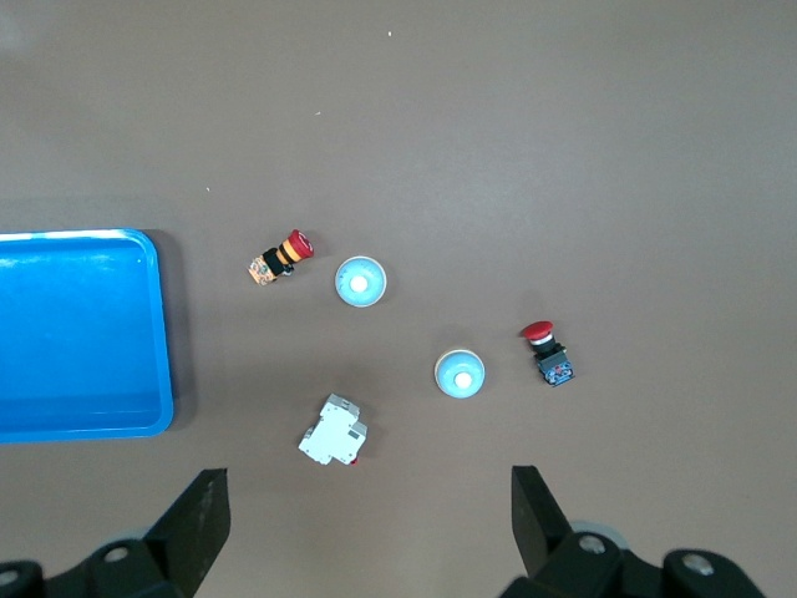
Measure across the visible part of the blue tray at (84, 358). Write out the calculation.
Real size ≈ 25.9 cm
Edge pixels: (78, 231), (87, 437)
Apparent size = √((87 − 78)² + (437 − 231)²) = 206 px
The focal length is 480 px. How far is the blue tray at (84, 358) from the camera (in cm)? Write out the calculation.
Distance from the camera = focal length × real size / apparent size = 480 × 25.9 / 206 = 60.3 cm
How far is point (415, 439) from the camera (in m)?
0.640
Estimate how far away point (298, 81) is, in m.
0.582
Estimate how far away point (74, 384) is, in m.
0.629
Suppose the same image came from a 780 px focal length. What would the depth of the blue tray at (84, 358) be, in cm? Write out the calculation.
Distance from the camera = focal length × real size / apparent size = 780 × 25.9 / 206 = 98.1 cm
